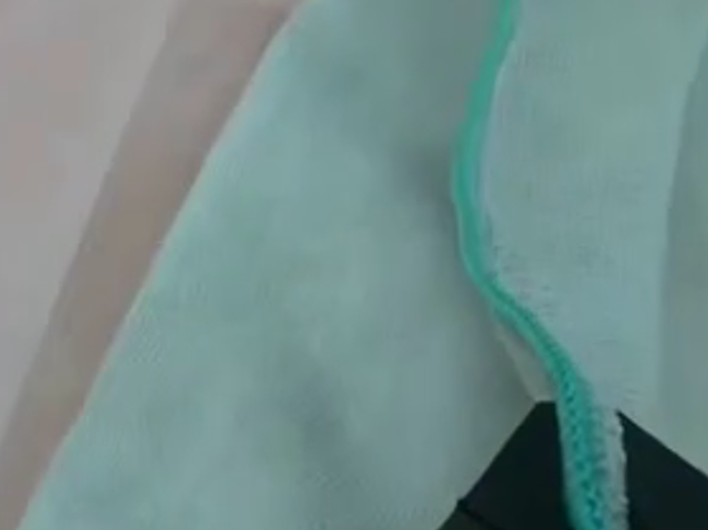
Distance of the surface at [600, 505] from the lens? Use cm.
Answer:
Approx. 8cm
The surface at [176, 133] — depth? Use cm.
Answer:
Approx. 26cm
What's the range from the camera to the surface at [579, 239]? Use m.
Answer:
Approx. 0.26m
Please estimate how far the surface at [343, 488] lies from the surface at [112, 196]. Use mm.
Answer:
Approx. 104mm
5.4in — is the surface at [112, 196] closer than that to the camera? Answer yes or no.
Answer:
No
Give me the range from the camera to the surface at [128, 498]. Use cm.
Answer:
Approx. 21cm
